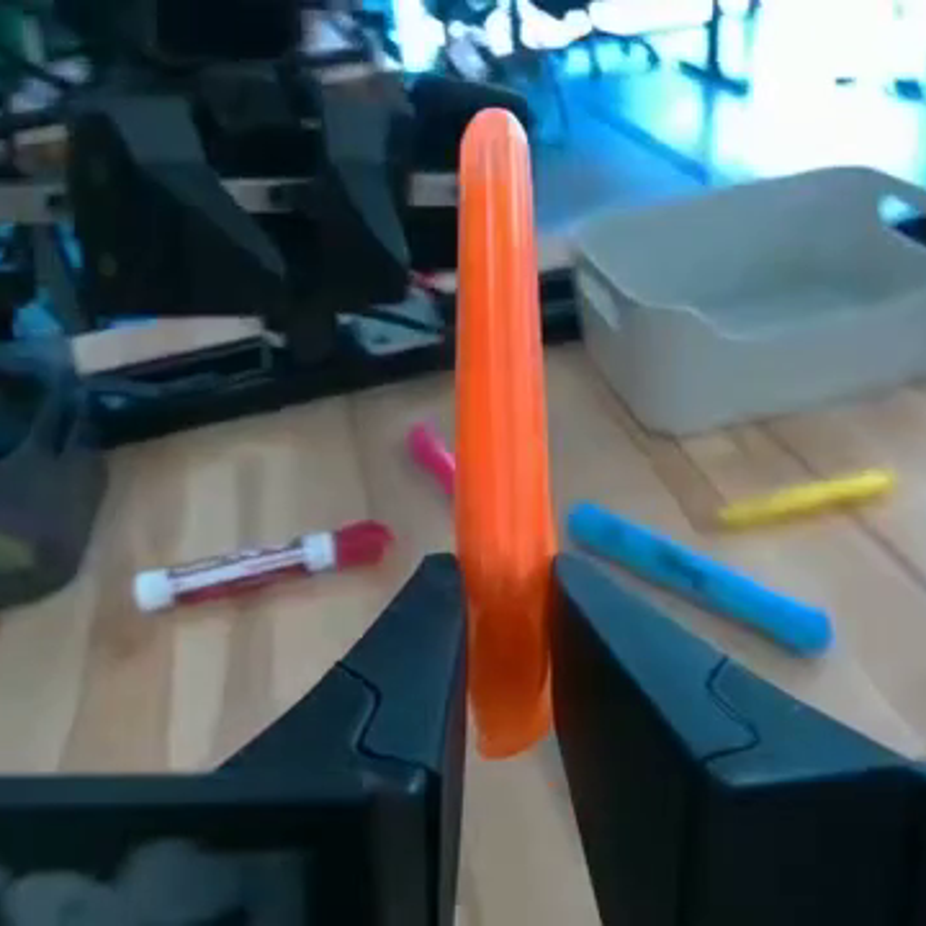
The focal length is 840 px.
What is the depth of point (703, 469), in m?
0.422
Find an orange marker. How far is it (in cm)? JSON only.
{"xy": [505, 505], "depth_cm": 10.5}
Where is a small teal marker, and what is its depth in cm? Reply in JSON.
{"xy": [608, 536], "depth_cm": 37.0}
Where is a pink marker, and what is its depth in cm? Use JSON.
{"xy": [430, 453], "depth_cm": 45.2}
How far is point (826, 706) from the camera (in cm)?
30.2
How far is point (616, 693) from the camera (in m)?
0.077
